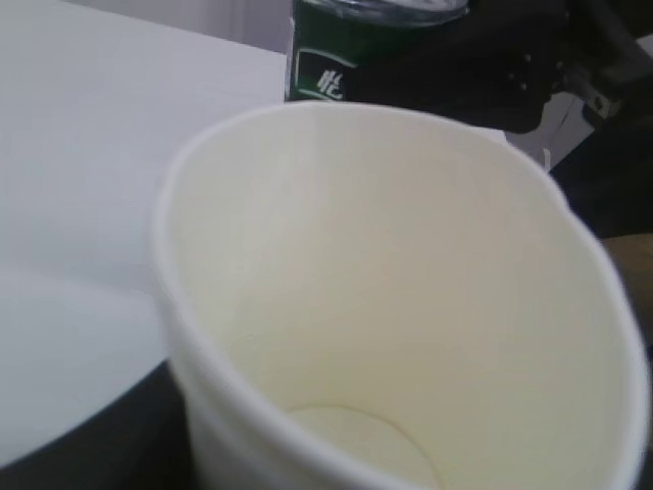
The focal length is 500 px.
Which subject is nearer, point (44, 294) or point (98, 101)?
point (44, 294)

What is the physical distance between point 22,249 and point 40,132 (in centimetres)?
12.0

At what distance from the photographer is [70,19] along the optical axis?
19.69 inches

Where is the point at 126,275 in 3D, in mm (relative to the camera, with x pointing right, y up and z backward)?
(-103, -24, -259)

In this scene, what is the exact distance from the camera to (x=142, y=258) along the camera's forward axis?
0.270 m

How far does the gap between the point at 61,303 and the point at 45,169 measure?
0.114 m

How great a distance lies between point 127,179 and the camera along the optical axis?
32.2cm

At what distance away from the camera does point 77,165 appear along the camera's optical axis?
1.055ft

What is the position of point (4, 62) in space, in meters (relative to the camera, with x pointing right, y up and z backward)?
(-0.258, 0.133, -0.406)

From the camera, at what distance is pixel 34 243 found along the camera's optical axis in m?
0.261

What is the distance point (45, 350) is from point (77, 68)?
0.293 m

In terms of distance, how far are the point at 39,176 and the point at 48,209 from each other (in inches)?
1.35

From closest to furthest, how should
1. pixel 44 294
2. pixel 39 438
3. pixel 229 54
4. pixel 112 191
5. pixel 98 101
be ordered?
pixel 39 438 < pixel 44 294 < pixel 112 191 < pixel 98 101 < pixel 229 54

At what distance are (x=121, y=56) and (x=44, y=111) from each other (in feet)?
0.407

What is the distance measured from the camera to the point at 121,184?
31.7 cm

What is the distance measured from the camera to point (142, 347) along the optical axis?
22.6cm

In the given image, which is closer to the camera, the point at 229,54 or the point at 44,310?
the point at 44,310

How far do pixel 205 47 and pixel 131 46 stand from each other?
7.2cm

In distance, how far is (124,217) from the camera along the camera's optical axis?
0.293 m

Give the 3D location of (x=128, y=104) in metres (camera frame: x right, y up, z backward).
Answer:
(-0.156, 0.097, -0.397)

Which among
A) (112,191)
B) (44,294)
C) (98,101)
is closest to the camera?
(44,294)

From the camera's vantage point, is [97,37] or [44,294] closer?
[44,294]

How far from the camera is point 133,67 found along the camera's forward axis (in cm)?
44.7
